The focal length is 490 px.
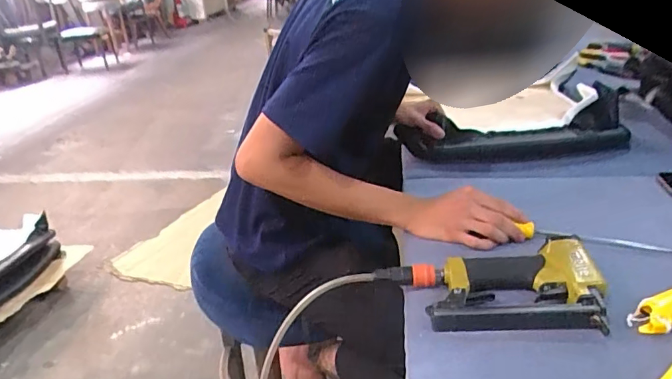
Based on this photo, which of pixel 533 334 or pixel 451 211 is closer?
pixel 533 334

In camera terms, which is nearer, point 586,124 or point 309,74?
point 309,74

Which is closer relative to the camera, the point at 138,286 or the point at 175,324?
the point at 175,324

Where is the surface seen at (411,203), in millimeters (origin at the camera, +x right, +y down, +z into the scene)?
(113, 20, 728)

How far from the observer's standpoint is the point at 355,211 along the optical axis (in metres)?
0.727

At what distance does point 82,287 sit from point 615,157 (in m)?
2.108

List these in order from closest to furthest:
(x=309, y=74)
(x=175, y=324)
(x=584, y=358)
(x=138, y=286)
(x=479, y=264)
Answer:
(x=584, y=358) < (x=479, y=264) < (x=309, y=74) < (x=175, y=324) < (x=138, y=286)

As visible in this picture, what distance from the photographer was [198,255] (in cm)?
105.1

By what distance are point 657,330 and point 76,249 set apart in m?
2.227

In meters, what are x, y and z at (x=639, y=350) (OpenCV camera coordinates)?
(0.314, 0.166, 0.501)

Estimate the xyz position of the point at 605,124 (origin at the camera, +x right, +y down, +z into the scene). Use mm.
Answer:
(564, -135, 1014)

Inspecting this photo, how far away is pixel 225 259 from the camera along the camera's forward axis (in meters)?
0.970

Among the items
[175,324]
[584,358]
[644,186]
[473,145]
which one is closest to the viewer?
[584,358]

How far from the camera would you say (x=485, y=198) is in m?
0.703

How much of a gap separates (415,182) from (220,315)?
0.477 m

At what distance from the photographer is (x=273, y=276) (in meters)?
0.893

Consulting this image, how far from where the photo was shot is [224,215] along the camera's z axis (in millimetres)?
941

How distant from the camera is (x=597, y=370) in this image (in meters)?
0.471

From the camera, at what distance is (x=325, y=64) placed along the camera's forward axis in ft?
2.201

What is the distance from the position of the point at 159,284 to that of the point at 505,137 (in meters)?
1.608

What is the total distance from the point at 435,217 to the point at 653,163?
0.545 m

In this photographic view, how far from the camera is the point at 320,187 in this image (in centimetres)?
70.8

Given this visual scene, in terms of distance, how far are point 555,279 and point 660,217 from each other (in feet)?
1.301
